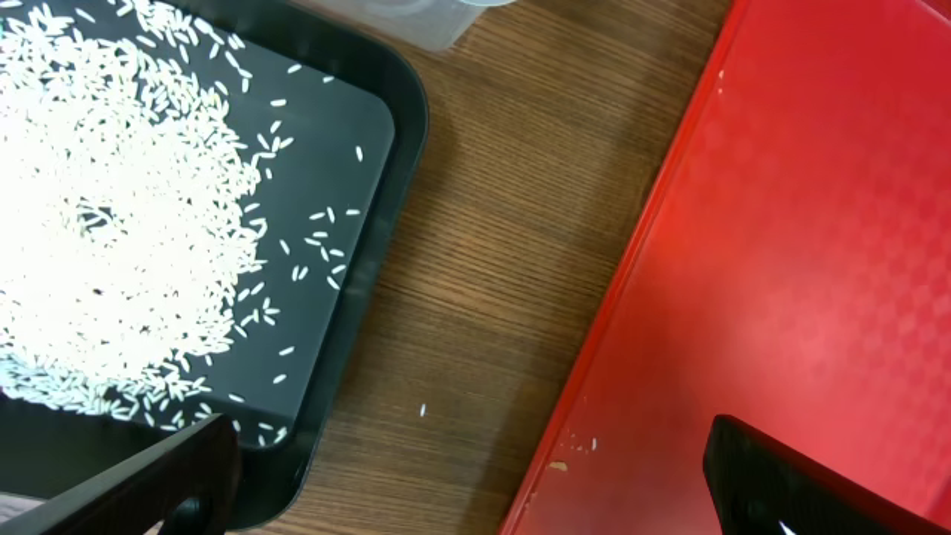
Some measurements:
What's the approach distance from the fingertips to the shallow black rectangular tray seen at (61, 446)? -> 0.066 meters
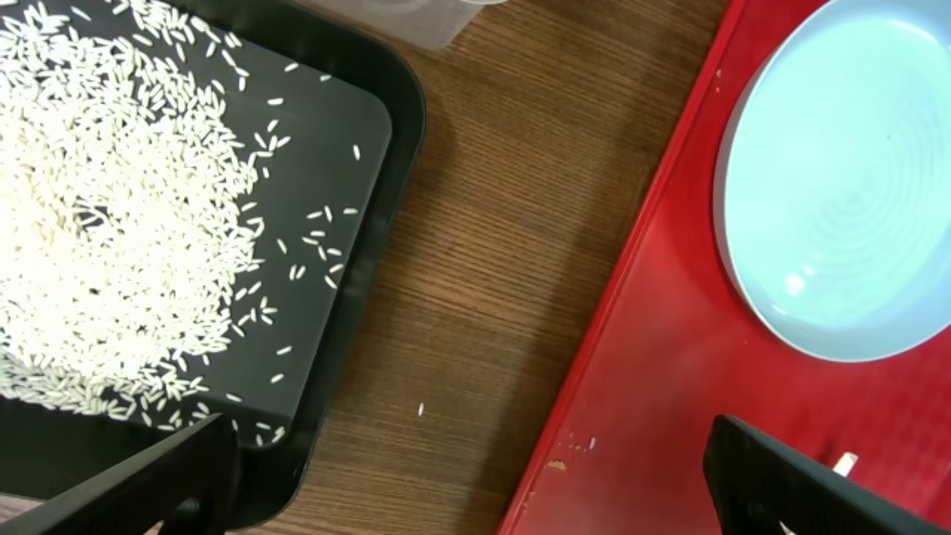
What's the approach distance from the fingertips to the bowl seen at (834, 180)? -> 0.170 meters
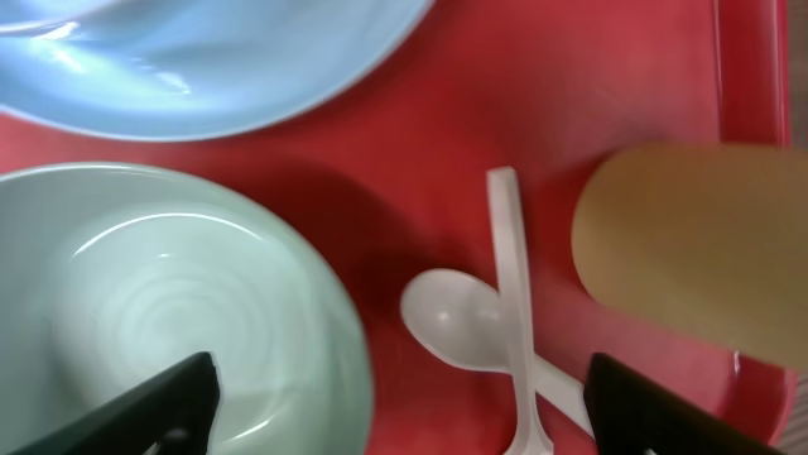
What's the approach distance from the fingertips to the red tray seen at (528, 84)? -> 0.088 meters
